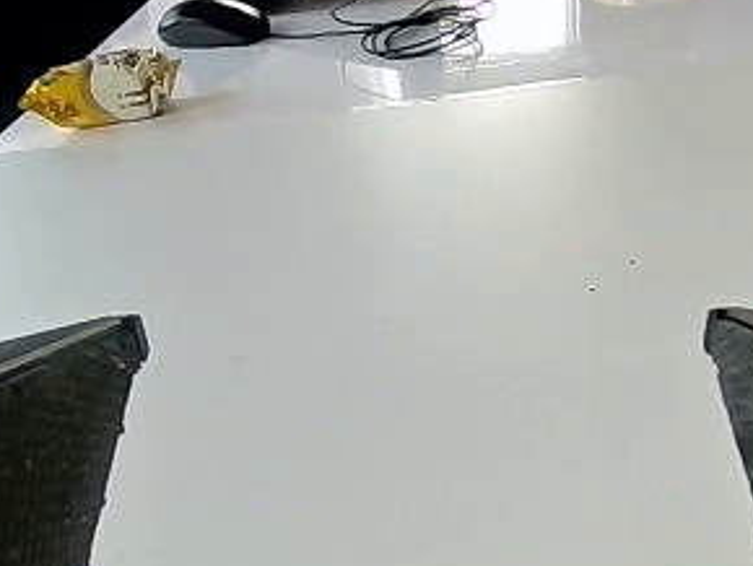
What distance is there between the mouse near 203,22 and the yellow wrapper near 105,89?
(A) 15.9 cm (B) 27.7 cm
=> (A) 15.9 cm
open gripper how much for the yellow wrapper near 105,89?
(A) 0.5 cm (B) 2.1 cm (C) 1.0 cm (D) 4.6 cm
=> (D) 4.6 cm
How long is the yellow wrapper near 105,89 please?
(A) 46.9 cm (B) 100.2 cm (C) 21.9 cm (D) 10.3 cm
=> (D) 10.3 cm
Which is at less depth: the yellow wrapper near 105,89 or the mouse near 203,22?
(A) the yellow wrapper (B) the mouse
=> (A) the yellow wrapper
